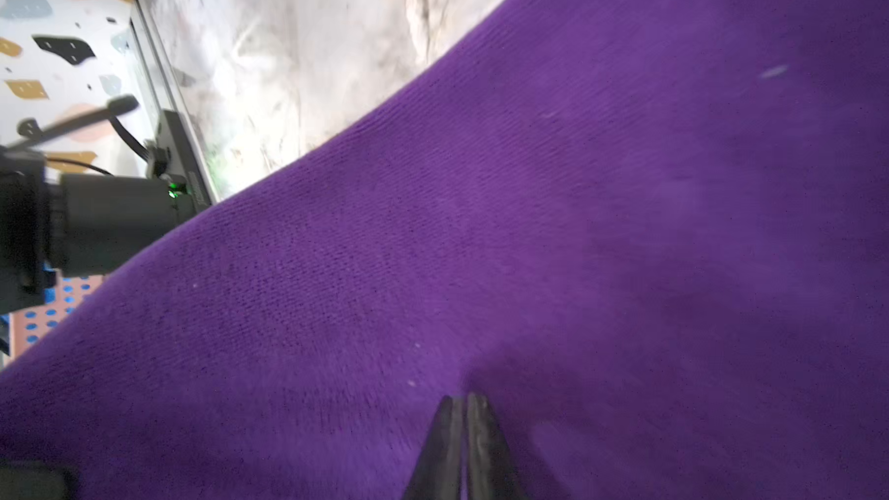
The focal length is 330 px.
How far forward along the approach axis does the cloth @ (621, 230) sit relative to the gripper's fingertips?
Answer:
Approximately 0.7 centimetres
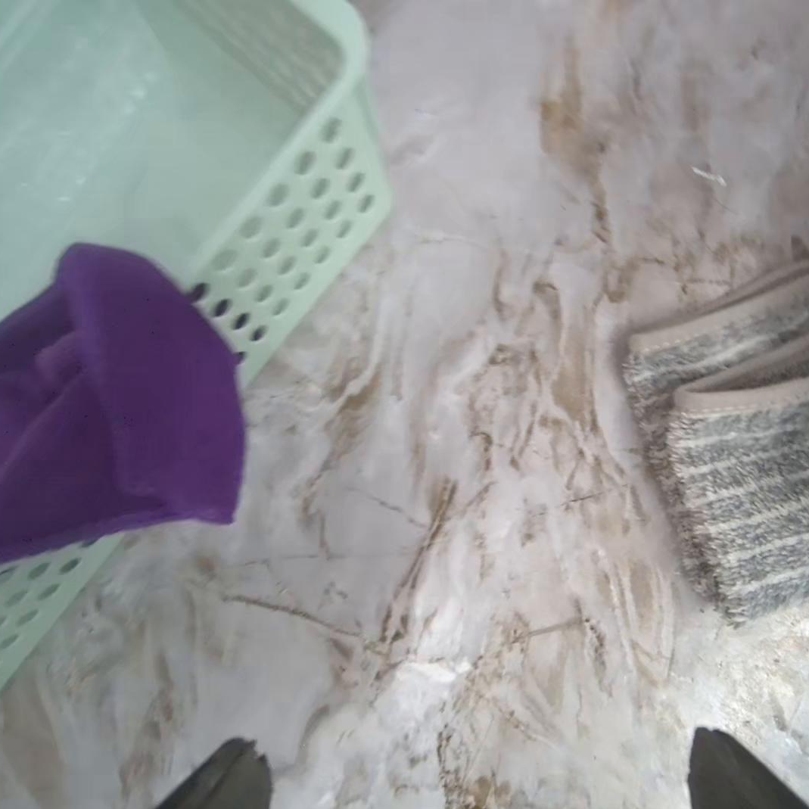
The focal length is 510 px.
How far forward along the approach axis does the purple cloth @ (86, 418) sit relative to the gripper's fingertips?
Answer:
Approximately 9.9 centimetres
